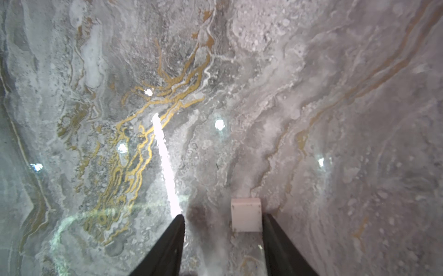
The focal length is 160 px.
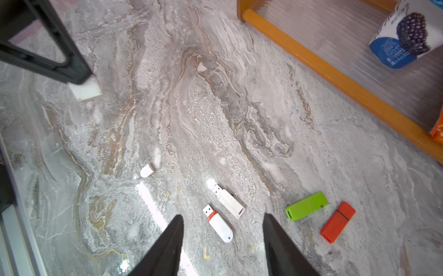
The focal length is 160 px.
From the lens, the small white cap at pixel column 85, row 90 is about 12.2 centimetres away.
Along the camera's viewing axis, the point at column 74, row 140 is 29.2 centimetres out.
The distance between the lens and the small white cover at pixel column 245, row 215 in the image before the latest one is 9.7 centimetres.
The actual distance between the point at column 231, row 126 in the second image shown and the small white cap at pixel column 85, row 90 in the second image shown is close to 19.2 centimetres.
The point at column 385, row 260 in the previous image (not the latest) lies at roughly 9.1 centimetres from the camera.
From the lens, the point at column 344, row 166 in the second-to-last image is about 9.1 centimetres away.
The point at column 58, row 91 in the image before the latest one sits 10.8 centimetres from the camera.
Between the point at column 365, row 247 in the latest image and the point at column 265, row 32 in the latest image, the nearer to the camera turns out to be the point at column 365, row 247 in the latest image.
